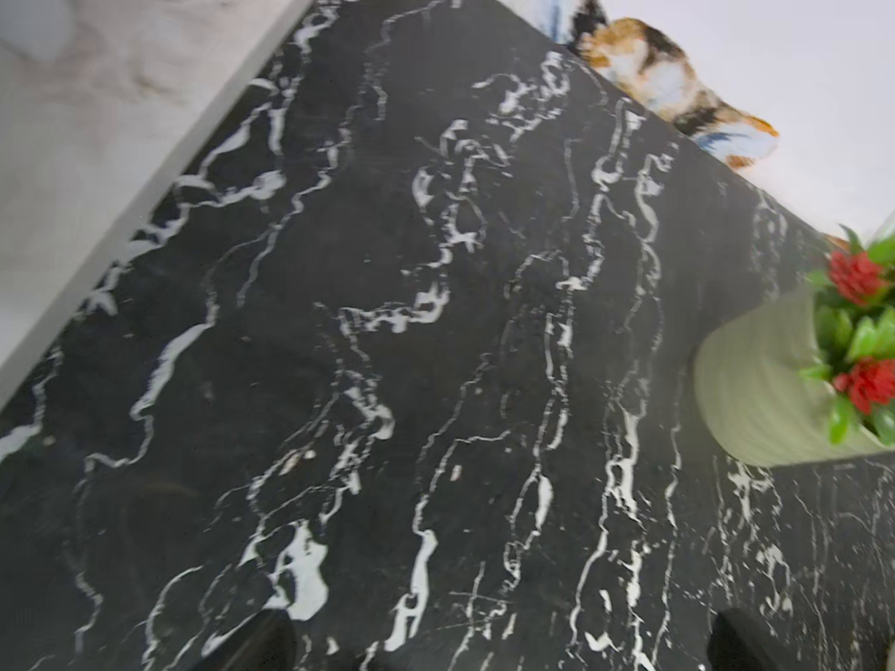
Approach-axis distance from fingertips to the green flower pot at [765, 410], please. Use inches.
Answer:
Counting only the direction the gripper points, the green flower pot at [765, 410] is ahead of the jaw tips by 6.5 inches.
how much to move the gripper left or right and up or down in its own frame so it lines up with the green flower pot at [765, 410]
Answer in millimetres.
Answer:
In the gripper's own frame, pointing the fingers straight at the green flower pot at [765, 410] calls for a shift of 155 millimetres right and 44 millimetres down.
